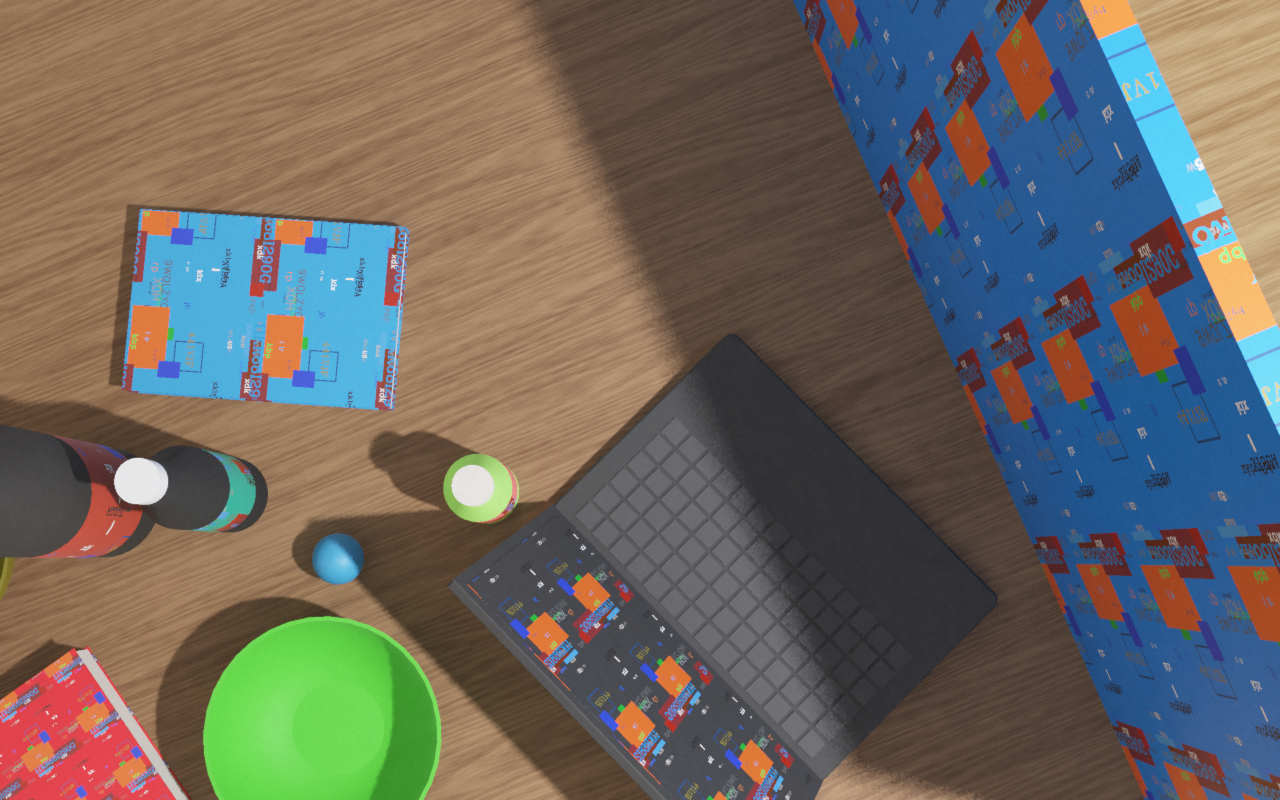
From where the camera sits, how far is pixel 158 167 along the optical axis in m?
1.30

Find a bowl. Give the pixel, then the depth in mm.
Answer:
(322,717), 1247 mm

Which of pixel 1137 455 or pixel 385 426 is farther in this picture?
pixel 385 426

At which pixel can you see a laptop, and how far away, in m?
(727, 592), 1.245 m

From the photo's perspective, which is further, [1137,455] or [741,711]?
[741,711]

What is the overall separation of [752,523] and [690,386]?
119 mm

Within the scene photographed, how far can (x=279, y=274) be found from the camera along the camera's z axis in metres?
1.27

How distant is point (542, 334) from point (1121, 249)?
0.57m

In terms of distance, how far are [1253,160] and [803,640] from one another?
134.0cm

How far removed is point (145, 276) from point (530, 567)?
0.40 meters

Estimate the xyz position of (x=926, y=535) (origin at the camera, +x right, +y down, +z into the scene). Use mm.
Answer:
(225, 106, 1250)

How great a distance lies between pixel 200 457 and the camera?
3.690 feet

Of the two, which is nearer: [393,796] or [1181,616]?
[1181,616]

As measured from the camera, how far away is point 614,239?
1287 millimetres

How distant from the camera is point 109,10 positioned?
4.295 ft

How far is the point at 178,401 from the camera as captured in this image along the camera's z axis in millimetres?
1277

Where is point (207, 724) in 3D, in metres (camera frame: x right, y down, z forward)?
(-0.323, 0.242, 1.187)

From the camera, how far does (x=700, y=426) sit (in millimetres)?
1259

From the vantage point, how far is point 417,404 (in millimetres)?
1275
